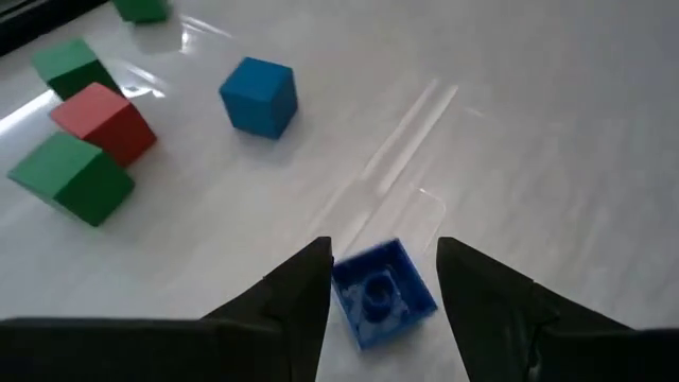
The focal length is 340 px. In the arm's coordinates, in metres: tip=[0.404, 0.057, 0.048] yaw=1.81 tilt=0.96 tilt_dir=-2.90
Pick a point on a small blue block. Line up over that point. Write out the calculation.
Small blue block: pixel (381, 294)
Where the gripper would land: (367, 294)
Offset right in the picture ≈ 0.006 m
Offset up in the picture ≈ 0.002 m
Picture right, in the arm's axes = (cos(yaw), sin(yaw)) = (cos(1.81), sin(1.81)) = (-0.237, 0.972)
Picture up, in the arm's axes = (-sin(yaw), cos(yaw)) = (-0.972, -0.237)
Move = offset right × picture right + offset up × picture up = 0.006 × (-0.237, 0.972) + 0.002 × (-0.972, -0.237) = (-0.003, 0.005) m
Target = tip + move = (0.404, 0.057) + (-0.003, 0.005) = (0.401, 0.062) m
Distance to move = √((-0.003)² + 0.005²) = 0.006 m
Lined up before moving (within 0.02 m)? 0.006 < 0.02, so yes
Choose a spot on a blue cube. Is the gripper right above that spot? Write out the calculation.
Blue cube: pixel (257, 97)
Where the gripper would land: (367, 294)
Offset right in the picture ≈ -0.054 m
Offset up in the picture ≈ 0.094 m
Picture right, in the arm's axes = (cos(yaw), sin(yaw)) = (cos(1.81), sin(1.81)) = (-0.237, 0.972)
Picture up, in the arm's axes = (-sin(yaw), cos(yaw)) = (-0.972, -0.237)
Move = offset right × picture right + offset up × picture up = -0.054 × (-0.237, 0.972) + 0.094 × (-0.972, -0.237) = (-0.079, -0.075) m
Target = tip + move = (0.404, 0.057) + (-0.079, -0.075) = (0.325, -0.018) m
Distance to move = √((-0.079)² + (-0.075)²) = 0.109 m
Lined up (within 0.02 m)? 0.109 ≥ 0.02, so no
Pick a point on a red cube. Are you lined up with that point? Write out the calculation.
Red cube: pixel (107, 119)
Where the gripper would land: (367, 294)
Offset right in the picture ≈ -0.129 m
Offset up in the picture ≈ 0.081 m
Picture right, in the arm's axes = (cos(yaw), sin(yaw)) = (cos(1.81), sin(1.81)) = (-0.237, 0.972)
Picture up, in the arm's axes = (-sin(yaw), cos(yaw)) = (-0.972, -0.237)
Move = offset right × picture right + offset up × picture up = -0.129 × (-0.237, 0.972) + 0.081 × (-0.972, -0.237) = (-0.048, -0.145) m
Target = tip + move = (0.404, 0.057) + (-0.048, -0.145) = (0.356, -0.088) m
Distance to move = √((-0.048)² + (-0.145)²) = 0.153 m
Lined up (within 0.02 m)? 0.153 ≥ 0.02, so no
